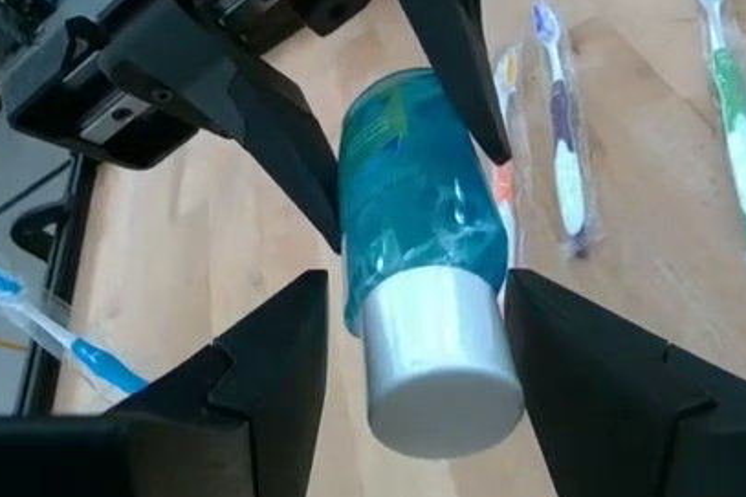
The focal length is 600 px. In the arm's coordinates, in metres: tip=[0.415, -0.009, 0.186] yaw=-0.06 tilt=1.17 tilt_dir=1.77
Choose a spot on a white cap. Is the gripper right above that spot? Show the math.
White cap: pixel (446, 402)
Going straight down, the gripper lands at: (413, 289)
Gap right in the image ≈ 0.006 m
Gap up in the image ≈ -0.025 m
Image right, in the arm's axes = (cos(yaw), sin(yaw)) = (cos(-0.06), sin(-0.06)) = (0.998, -0.060)
Image up, in the arm's axes = (-sin(yaw), cos(yaw)) = (0.060, 0.998)
Move = gap right · image right + gap up · image up = 0.006 · (0.998, -0.060) + (-0.025) · (0.060, 0.998) = (0.004, -0.025) m
Target = tip + move = (0.415, -0.009) + (0.004, -0.025) = (0.419, -0.034) m
Distance to move = √(0.004² + (-0.025)²) = 0.025 m
Lined up (within 0.02 m)? 0.025 ≥ 0.02, so no
